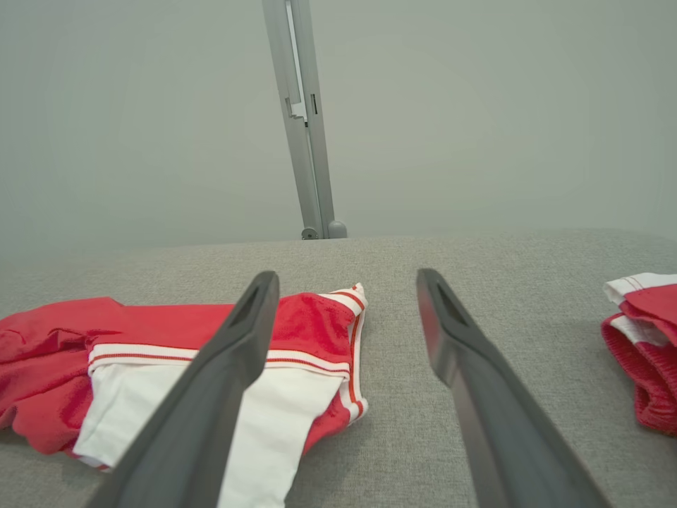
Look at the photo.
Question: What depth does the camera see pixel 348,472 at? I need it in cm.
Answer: The depth is 20.0 cm.

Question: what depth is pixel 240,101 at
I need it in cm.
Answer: 63.7 cm or so.

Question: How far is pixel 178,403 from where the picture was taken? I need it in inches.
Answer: 2.5 in from the camera.

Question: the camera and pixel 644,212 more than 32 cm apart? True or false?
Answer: True

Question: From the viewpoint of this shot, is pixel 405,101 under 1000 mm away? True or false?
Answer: True

